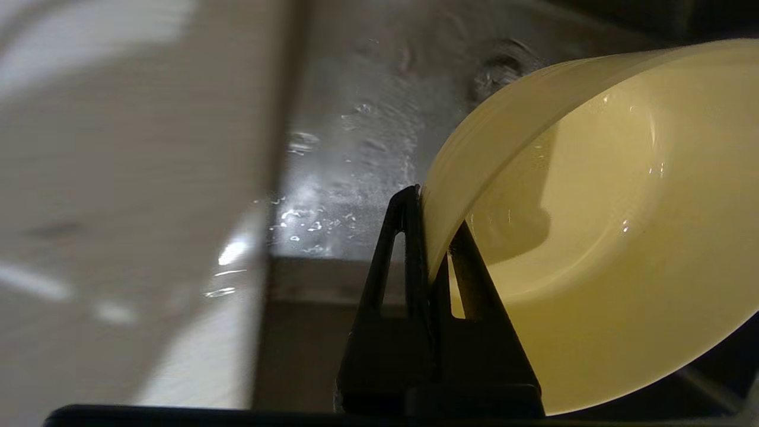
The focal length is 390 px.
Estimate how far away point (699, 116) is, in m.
0.127
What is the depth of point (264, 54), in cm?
37.9
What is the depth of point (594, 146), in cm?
14.8
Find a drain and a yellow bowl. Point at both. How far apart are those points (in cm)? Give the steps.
Drain: pixel (510, 63), depth ≈ 44.6 cm
Yellow bowl: pixel (594, 172), depth ≈ 15.3 cm
Difference across the image ≈ 17.4 cm
Depth difference = 44.6 - 15.3 = 29.3 cm
Total distance = √(difference across the image² + depth difference²) = √(17.4² + 29.3²) = 34.1 cm
